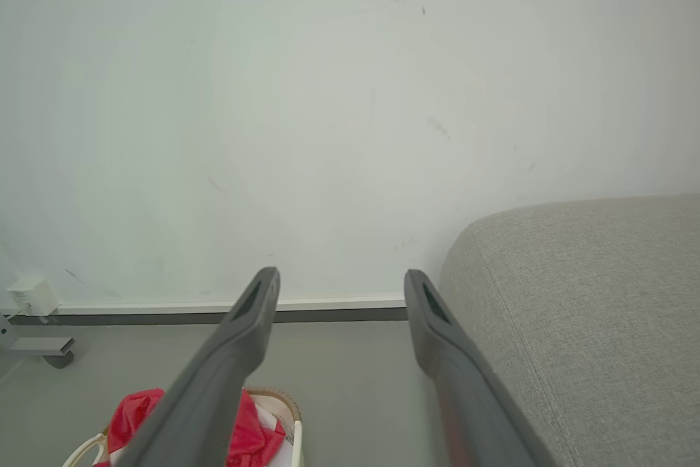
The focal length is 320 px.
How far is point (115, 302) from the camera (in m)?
0.836
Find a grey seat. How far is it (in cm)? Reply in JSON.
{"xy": [603, 289], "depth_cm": 27.3}
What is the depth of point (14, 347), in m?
0.736
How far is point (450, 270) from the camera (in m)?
0.454
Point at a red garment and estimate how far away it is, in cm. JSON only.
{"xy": [255, 441], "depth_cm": 44.7}
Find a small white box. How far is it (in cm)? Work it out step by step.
Position in the image: (32, 293)
Edges: (22, 278), (46, 315)
Apparent span = sqrt((46 - 22)**2 + (315 - 278)**2) = 44 px
Real span ~ 11.5 cm
Depth = focal length * real span / apparent span = 320 * 11.5 / 44 = 83.6 cm
